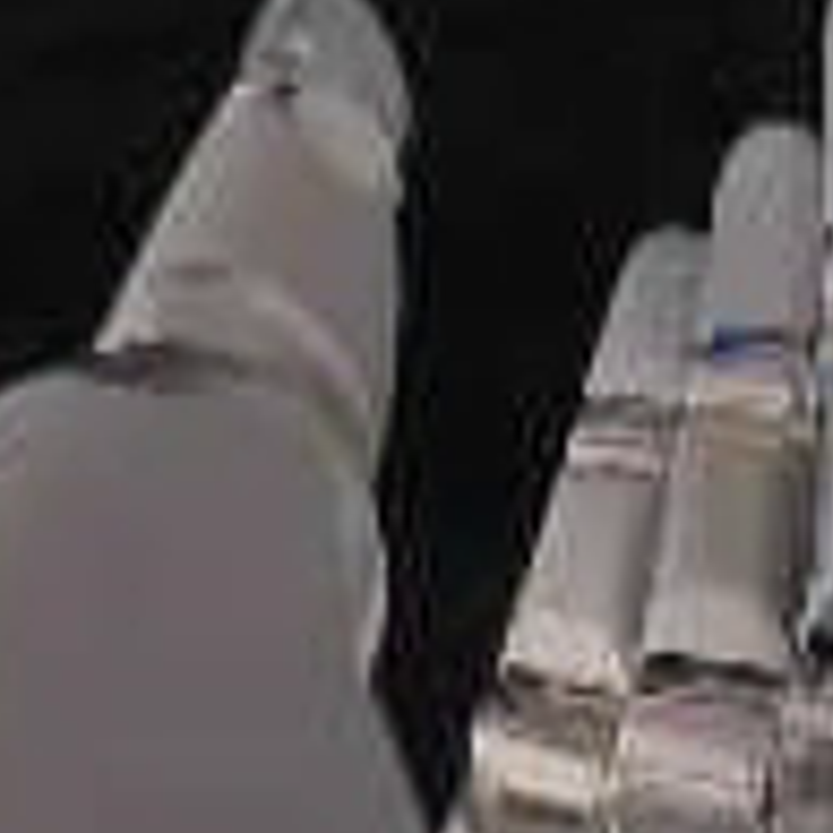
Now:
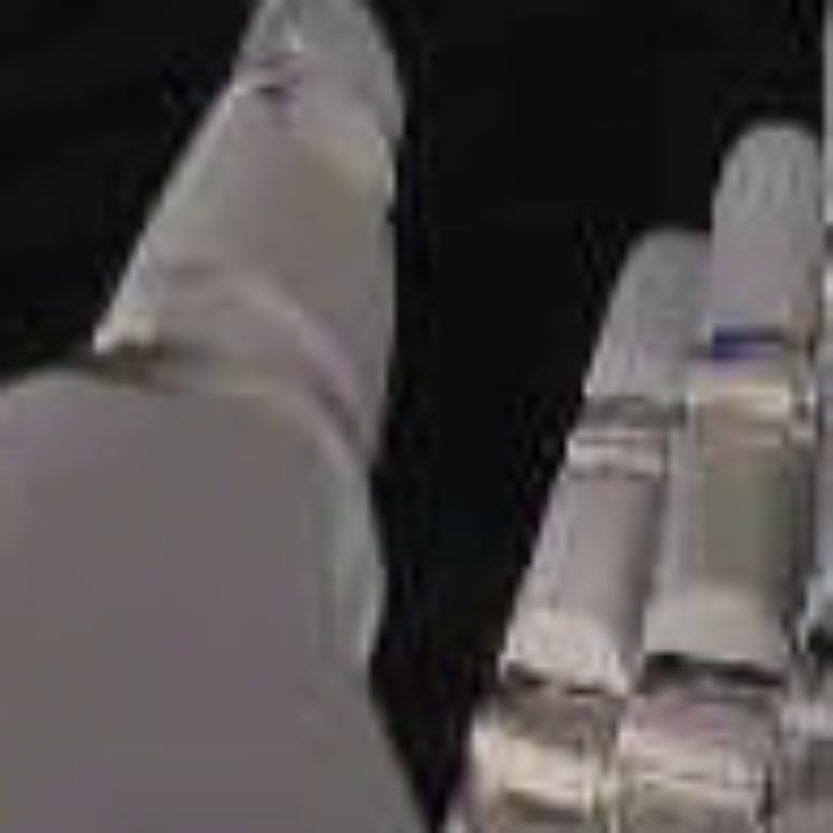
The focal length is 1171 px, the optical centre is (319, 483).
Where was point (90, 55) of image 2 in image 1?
out of view
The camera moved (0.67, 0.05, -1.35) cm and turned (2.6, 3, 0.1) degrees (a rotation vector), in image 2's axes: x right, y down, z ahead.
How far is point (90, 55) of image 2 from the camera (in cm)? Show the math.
In image 1: out of view, so can't triangulate
Depth ≈ 95.1 cm
